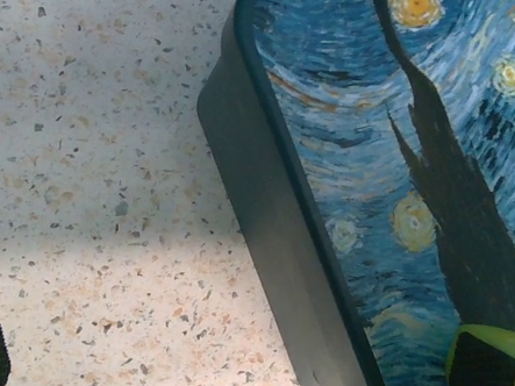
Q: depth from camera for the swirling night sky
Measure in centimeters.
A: 10.0
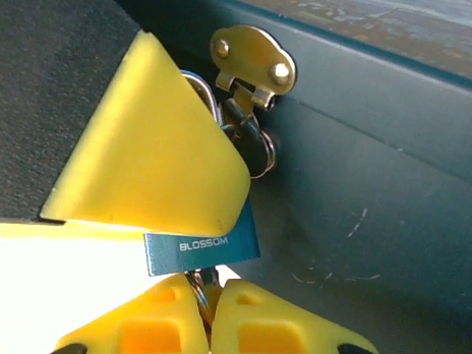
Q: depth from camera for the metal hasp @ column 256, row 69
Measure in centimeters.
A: 9.0
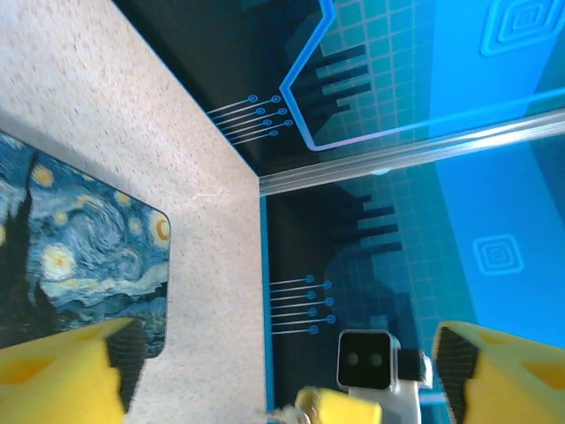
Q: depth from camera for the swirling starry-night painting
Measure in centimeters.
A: 23.5
